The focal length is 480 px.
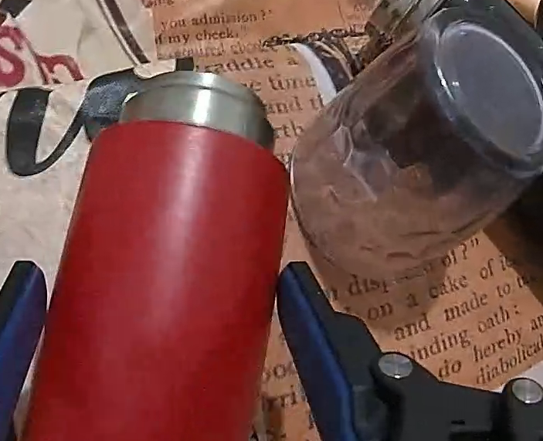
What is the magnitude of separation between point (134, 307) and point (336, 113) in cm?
9.0

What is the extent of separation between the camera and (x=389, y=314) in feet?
0.590

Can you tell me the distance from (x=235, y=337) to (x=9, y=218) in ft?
0.321

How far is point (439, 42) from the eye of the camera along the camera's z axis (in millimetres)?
117

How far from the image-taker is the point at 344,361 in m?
0.089

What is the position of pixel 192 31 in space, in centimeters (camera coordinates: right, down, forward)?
(-5.1, -13.0, 30.5)

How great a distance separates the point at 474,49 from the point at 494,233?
0.113 metres

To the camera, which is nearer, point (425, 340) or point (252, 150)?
point (252, 150)

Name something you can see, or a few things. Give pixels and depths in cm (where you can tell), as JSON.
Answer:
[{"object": "clear glass jar", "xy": [418, 150]}, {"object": "newspaper-print cloth", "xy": [433, 335], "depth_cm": 18.3}]

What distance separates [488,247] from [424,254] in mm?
68

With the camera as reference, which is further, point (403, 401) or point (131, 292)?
point (131, 292)

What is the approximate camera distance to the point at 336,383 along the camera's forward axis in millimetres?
86

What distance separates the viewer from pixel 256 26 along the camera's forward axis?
1.052 feet

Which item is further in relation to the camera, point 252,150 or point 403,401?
point 252,150

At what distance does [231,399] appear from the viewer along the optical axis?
10.9 centimetres

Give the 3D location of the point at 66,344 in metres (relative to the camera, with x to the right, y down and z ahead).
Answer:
(-0.046, 0.031, 0.101)

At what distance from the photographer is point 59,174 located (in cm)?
16.1

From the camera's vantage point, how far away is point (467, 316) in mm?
190
